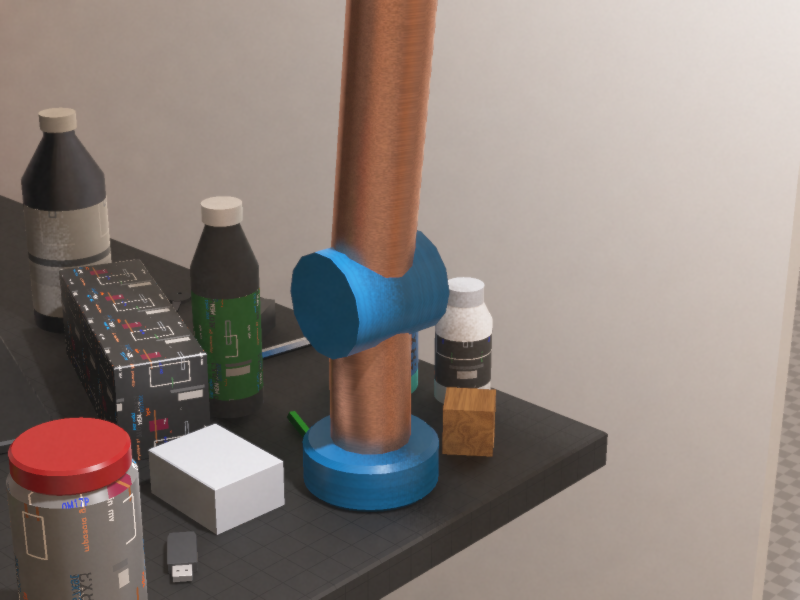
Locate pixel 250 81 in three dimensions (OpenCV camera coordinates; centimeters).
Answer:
(-16.4, -24.0, 163.0)

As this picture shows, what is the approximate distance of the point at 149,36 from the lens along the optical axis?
1.733 m

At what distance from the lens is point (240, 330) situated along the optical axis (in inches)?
43.17

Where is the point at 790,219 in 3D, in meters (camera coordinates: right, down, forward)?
(0.318, -0.066, 1.211)

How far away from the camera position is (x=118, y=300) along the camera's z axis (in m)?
1.139

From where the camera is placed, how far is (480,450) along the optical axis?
1.065 m

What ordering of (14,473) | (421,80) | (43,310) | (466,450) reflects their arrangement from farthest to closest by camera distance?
1. (43,310)
2. (466,450)
3. (421,80)
4. (14,473)

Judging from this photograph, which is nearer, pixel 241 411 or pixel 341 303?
pixel 341 303

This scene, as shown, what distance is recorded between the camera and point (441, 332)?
1124mm

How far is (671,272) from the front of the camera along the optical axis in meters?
1.309

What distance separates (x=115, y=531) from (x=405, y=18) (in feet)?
1.101

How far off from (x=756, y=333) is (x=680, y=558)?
25.3 cm

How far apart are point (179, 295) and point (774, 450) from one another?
21.45 inches

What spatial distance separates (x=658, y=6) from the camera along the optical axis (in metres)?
1.241

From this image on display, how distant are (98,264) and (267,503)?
357 mm

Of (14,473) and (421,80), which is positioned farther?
(421,80)

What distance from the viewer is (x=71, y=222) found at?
1.230 metres
